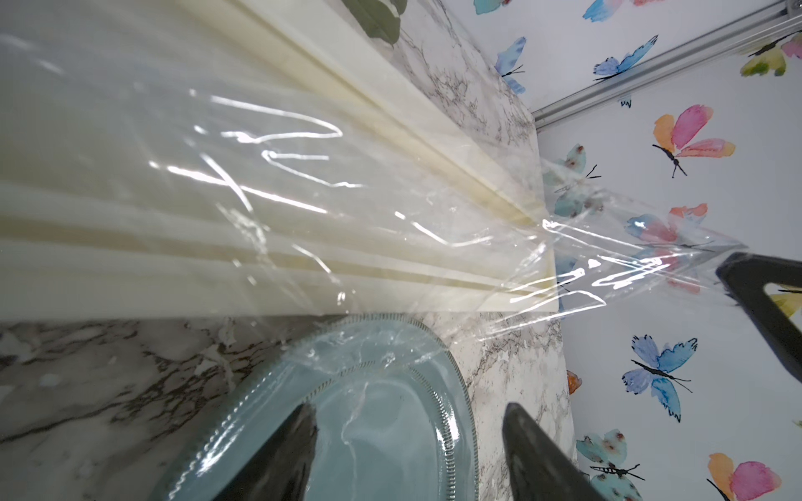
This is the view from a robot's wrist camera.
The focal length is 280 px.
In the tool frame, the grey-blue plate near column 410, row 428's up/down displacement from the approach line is 97 millimeters down.
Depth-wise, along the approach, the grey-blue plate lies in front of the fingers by 59 millimeters.
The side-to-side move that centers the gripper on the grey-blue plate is 4 millimeters to the right.
